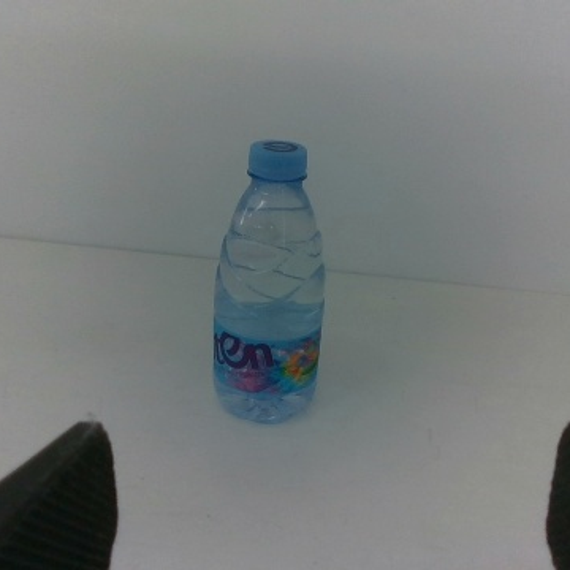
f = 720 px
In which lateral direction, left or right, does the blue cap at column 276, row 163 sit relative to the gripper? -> Left.
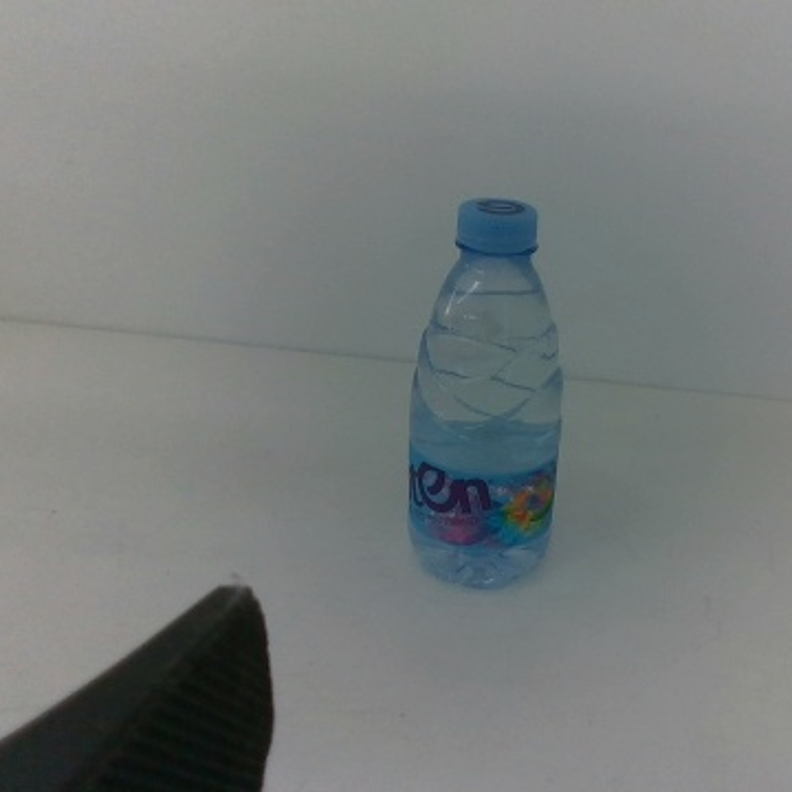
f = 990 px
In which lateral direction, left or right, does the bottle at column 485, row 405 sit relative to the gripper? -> Left.
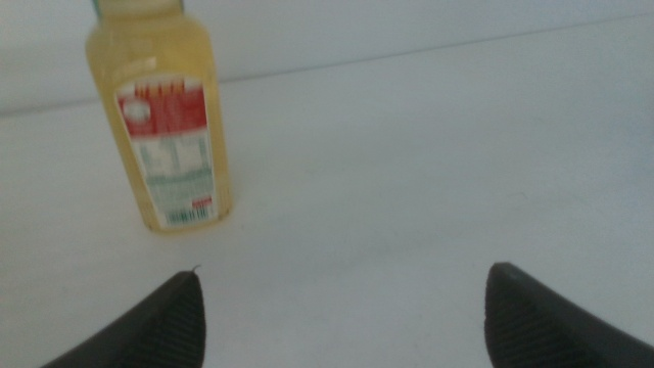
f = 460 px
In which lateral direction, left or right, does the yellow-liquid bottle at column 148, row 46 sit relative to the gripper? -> Left.
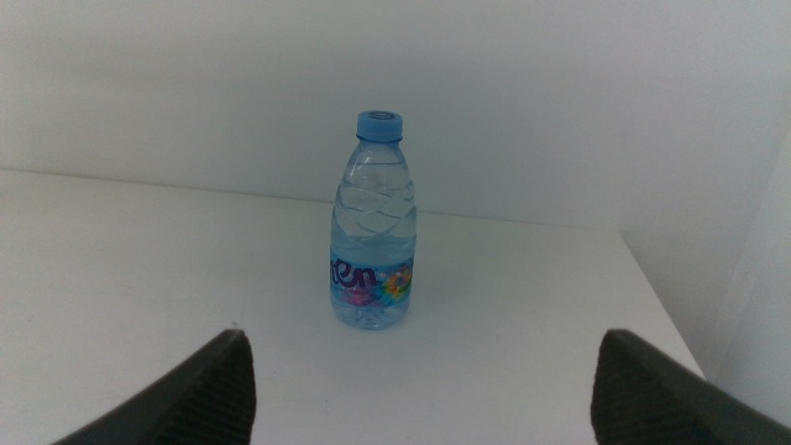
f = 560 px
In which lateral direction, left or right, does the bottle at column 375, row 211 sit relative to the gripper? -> Left.
